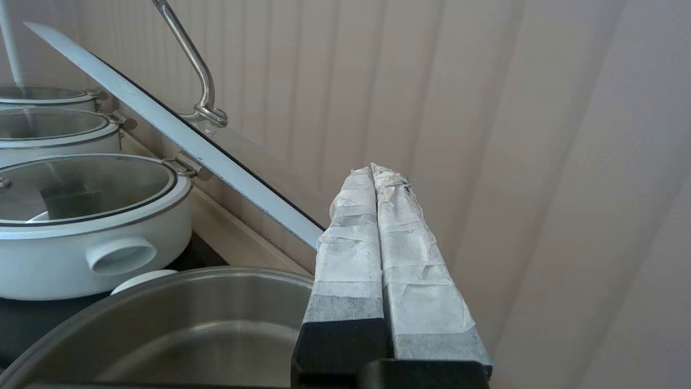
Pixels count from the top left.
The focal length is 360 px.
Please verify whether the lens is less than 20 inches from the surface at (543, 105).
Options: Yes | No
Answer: Yes
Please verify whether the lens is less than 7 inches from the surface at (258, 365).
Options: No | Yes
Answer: No
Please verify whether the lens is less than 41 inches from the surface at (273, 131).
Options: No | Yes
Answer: Yes
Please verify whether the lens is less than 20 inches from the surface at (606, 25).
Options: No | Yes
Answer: Yes
